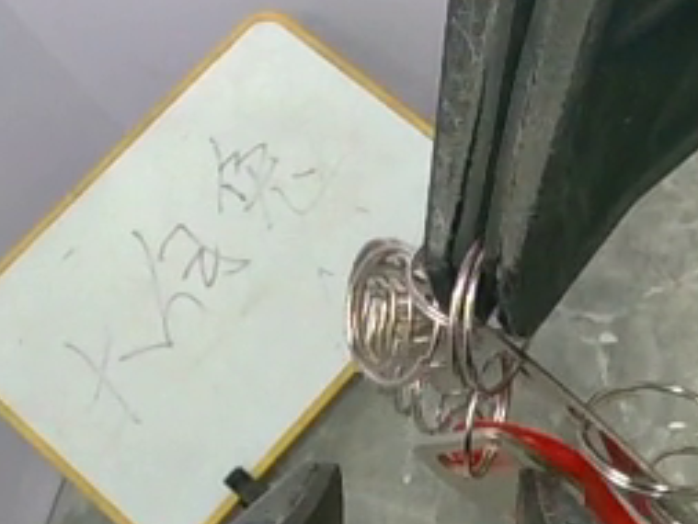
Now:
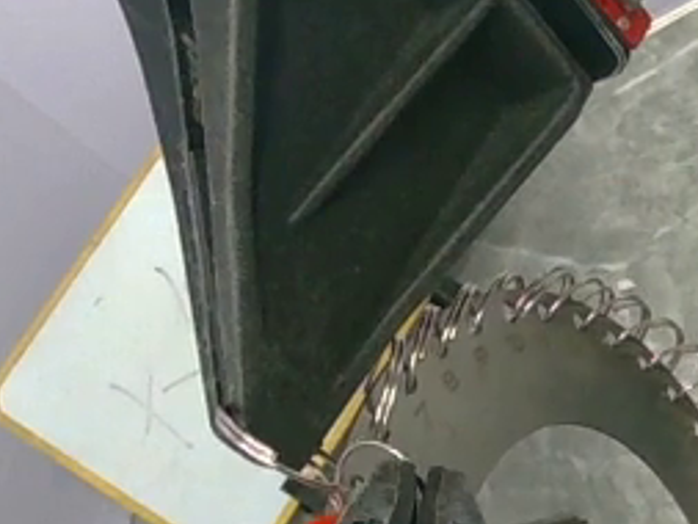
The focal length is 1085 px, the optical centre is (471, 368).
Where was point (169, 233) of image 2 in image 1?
[153, 198]
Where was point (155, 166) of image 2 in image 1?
[150, 127]
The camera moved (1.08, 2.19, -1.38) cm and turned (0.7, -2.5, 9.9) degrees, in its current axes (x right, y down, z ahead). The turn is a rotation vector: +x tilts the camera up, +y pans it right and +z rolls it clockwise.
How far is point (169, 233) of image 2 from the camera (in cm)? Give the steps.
Match in image 1: (153, 198)
Lens distortion: small
Without the rotation = (153, 198) rotated by (-0.7, 2.5, -9.9) degrees = (181, 266)
Parallax in y = 266 - 233 = 33 px
Pixels from centre = 266 - 368 = -102 px
Depth = (focal length * move down - pixels from centre * move ahead) / parallax = (1085 * 2.19 - (-102) * (-1.38)) / 33 = (2376.15 - 140.76) / 33 = 2235.39 / 33 = 67.7 cm
